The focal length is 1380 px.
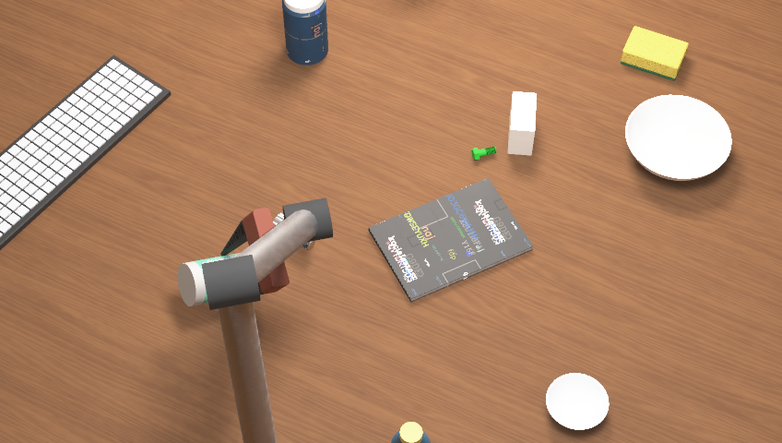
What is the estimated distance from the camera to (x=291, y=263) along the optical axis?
2120 mm

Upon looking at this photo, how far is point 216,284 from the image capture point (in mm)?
1492

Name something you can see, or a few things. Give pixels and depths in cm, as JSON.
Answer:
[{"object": "bolt", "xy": [482, 152], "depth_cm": 222.2}]

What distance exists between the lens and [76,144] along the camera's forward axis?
87.64 inches

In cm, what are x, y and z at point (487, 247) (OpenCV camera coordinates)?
(14.8, 4.0, 212.4)

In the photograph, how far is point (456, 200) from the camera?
2.173 m

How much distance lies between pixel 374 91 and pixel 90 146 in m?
0.475

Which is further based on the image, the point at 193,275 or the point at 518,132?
the point at 518,132

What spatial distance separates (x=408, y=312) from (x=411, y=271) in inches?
2.60

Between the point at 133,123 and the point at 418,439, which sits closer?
the point at 418,439

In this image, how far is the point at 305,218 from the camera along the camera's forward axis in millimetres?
1728

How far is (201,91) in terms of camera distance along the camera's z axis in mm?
2310

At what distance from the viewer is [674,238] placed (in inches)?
84.54

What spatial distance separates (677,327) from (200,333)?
71.0cm

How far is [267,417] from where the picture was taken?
5.419 feet

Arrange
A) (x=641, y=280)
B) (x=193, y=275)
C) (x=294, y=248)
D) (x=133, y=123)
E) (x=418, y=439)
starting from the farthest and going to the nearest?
(x=133, y=123)
(x=641, y=280)
(x=193, y=275)
(x=418, y=439)
(x=294, y=248)

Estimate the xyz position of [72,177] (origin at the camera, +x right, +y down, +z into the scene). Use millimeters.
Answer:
(-506, -70, 2193)

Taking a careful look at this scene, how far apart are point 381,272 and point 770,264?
1.962ft
